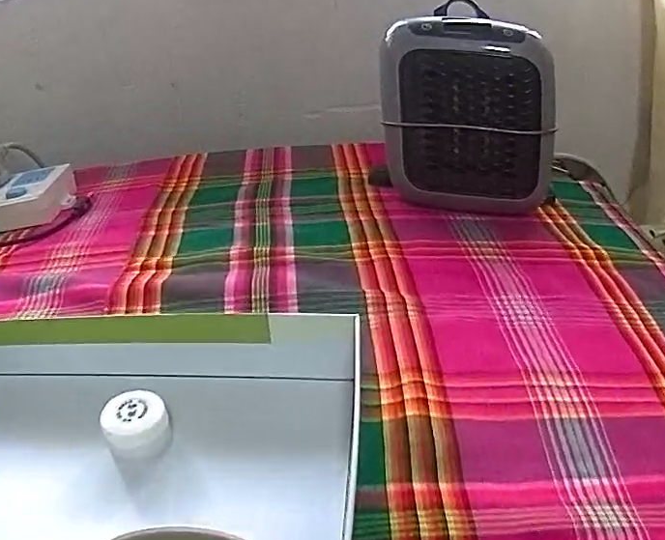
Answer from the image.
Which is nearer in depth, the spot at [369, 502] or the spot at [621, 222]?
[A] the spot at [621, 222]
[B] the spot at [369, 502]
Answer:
B
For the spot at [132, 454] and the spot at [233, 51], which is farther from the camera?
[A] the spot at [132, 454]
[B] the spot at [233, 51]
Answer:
B
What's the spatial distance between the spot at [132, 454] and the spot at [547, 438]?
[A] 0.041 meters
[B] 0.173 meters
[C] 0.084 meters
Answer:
B
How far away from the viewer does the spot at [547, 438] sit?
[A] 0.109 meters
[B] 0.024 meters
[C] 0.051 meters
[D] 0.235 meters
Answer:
D
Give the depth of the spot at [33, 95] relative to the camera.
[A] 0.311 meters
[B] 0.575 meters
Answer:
B
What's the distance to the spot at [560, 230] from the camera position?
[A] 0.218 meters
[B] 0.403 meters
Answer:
B
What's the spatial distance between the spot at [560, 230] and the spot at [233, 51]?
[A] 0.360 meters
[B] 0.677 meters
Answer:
A
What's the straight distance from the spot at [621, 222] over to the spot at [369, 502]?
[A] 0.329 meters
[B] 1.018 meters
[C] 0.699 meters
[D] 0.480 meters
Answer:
A
